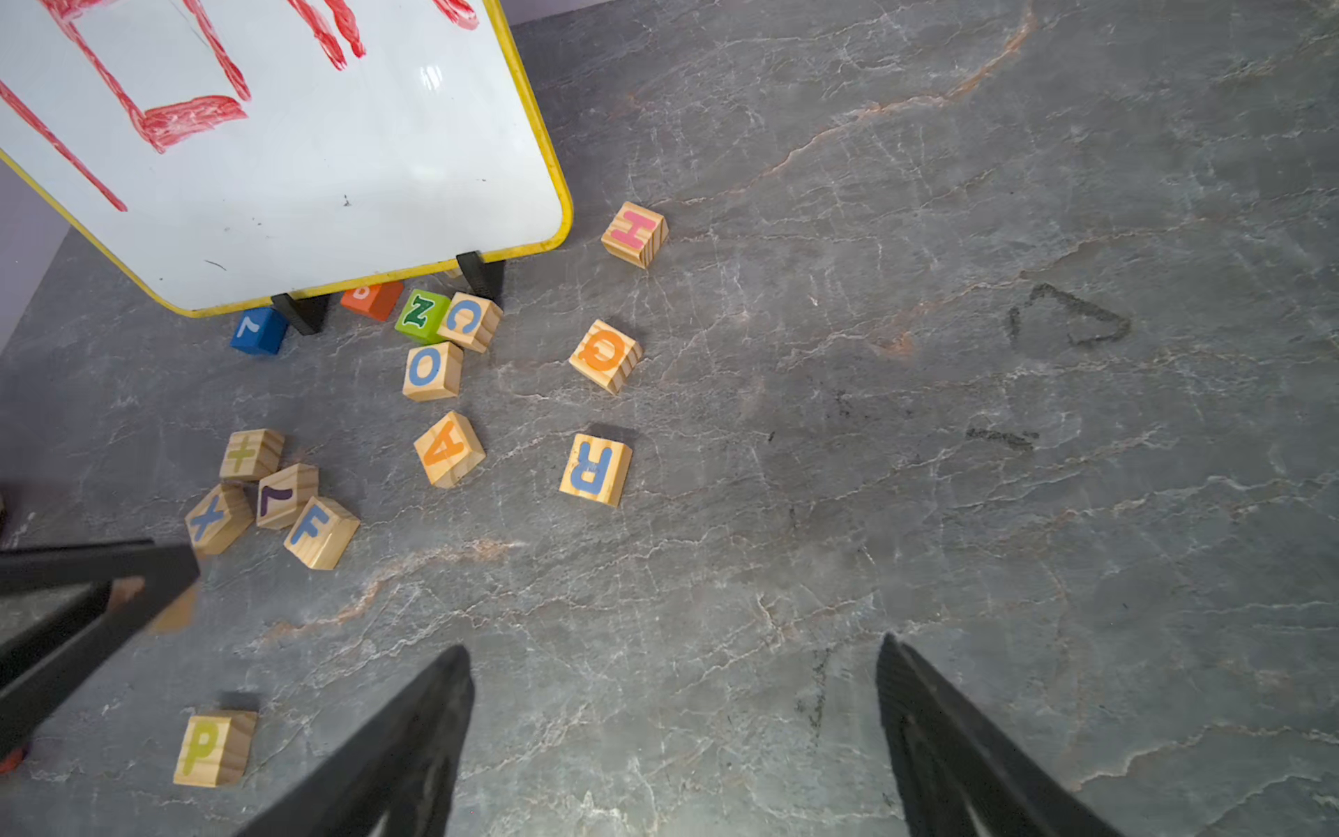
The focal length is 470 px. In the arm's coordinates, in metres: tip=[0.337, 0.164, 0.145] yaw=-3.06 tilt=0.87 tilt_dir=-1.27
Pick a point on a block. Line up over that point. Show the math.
Block: pixel (448, 448)
Going straight down, the gripper lands at: (749, 639)
Error right in the image ≈ -0.163 m
Error up in the image ≈ 0.091 m
Image right, in the arm's axes = (cos(yaw), sin(yaw)) = (cos(-3.06), sin(-3.06)) = (-0.997, -0.082)
Image up, in the arm's axes = (-sin(yaw), cos(yaw)) = (0.082, -0.997)
Move = error right × image right + error up × image up = -0.163 × (-0.997, -0.082) + 0.091 × (0.082, -0.997) = (0.170, -0.077) m
New position = tip + move = (0.337, 0.164) + (0.170, -0.077) = (0.507, 0.087) m
Length of the move = √(0.170² + (-0.077)²) = 0.187 m
Lined up before the move (within 0.02 m)? 0.187 ≥ 0.02, so no
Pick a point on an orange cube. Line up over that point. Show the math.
Orange cube: pixel (371, 298)
Going straight down, the gripper lands at: (749, 639)
Error right in the image ≈ -0.244 m
Error up in the image ≈ 0.196 m
Image right, in the arm's axes = (cos(yaw), sin(yaw)) = (cos(-3.06), sin(-3.06)) = (-0.997, -0.082)
Image up, in the arm's axes = (-sin(yaw), cos(yaw)) = (0.082, -0.997)
Move = error right × image right + error up × image up = -0.244 × (-0.997, -0.082) + 0.196 × (0.082, -0.997) = (0.259, -0.175) m
New position = tip + move = (0.337, 0.164) + (0.259, -0.175) = (0.596, -0.011) m
Length of the move = √(0.259² + (-0.175)²) = 0.313 m
Lined up before the move (within 0.02 m)? 0.313 ≥ 0.02, so no
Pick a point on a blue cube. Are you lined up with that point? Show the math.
Blue cube: pixel (259, 332)
Going straight down, the gripper lands at: (749, 639)
Error right in the image ≈ -0.337 m
Error up in the image ≈ 0.182 m
Image right, in the arm's axes = (cos(yaw), sin(yaw)) = (cos(-3.06), sin(-3.06)) = (-0.997, -0.082)
Image up, in the arm's axes = (-sin(yaw), cos(yaw)) = (0.082, -0.997)
Move = error right × image right + error up × image up = -0.337 × (-0.997, -0.082) + 0.182 × (0.082, -0.997) = (0.351, -0.154) m
New position = tip + move = (0.337, 0.164) + (0.351, -0.154) = (0.688, 0.010) m
Length of the move = √(0.351² + (-0.154)²) = 0.383 m
Lined up (within 0.02 m)? 0.383 ≥ 0.02, so no
